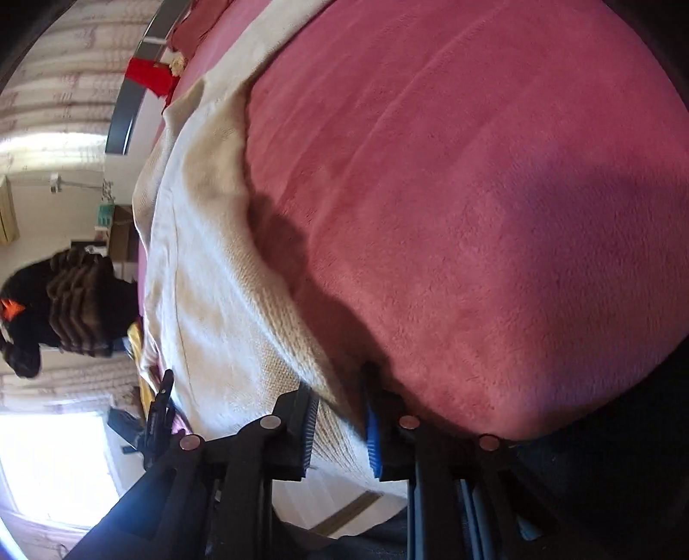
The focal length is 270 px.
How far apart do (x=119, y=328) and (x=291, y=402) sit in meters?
1.425

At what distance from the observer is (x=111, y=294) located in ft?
3.214

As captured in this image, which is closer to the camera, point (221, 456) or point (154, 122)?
point (221, 456)

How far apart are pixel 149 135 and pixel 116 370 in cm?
177.8

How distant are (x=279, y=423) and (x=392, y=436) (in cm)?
3.8

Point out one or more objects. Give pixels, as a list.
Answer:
- dark fur coat [77, 310]
- sweater [206, 280]
- bed [473, 215]

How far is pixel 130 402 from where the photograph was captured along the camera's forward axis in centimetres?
136.8

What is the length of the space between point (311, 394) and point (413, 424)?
0.143 feet

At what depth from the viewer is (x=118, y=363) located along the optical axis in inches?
57.04

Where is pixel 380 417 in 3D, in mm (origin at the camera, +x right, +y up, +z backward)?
(15, -41, -86)

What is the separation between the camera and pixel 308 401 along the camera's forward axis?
9.9cm

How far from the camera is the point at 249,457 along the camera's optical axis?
0.064 m

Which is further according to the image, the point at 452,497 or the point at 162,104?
the point at 162,104

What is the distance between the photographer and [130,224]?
6.128 feet

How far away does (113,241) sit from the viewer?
1.678m

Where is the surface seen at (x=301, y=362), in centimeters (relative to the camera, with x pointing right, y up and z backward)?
(-1.6, -2.7, -11.0)

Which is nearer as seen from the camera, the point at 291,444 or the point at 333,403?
the point at 291,444

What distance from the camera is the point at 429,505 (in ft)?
0.159
